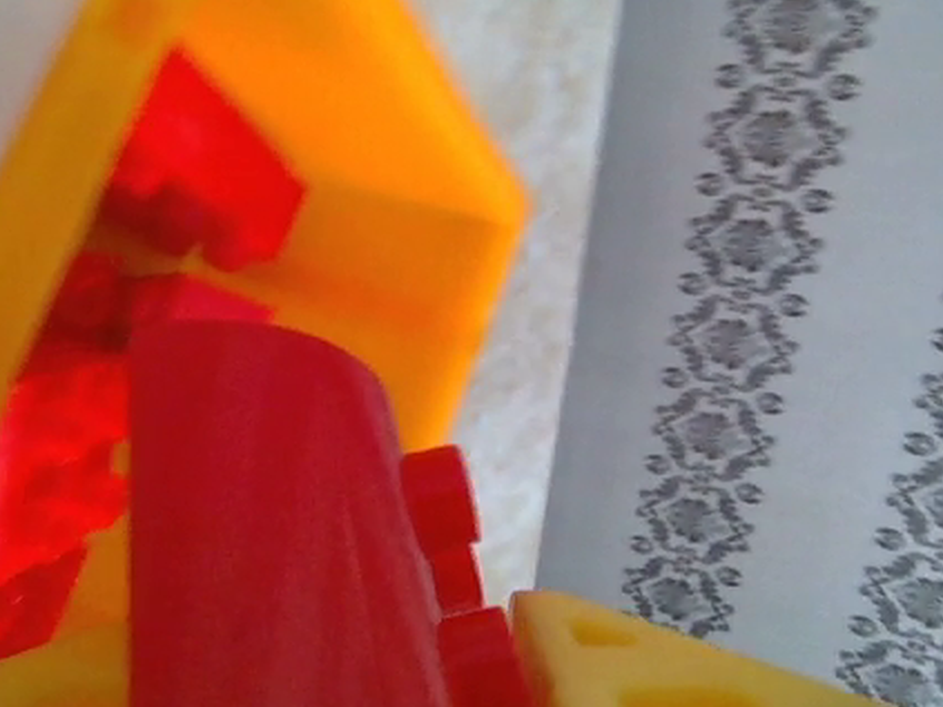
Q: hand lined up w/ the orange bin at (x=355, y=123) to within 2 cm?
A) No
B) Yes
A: A
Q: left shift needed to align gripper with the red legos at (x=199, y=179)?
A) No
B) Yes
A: B
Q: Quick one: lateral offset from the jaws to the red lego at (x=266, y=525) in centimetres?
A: 1.0 cm to the left
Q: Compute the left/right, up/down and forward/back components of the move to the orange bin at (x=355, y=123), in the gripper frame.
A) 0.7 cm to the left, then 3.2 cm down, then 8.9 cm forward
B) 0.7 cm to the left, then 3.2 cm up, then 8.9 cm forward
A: B
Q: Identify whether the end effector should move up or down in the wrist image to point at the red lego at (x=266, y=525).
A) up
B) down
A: A
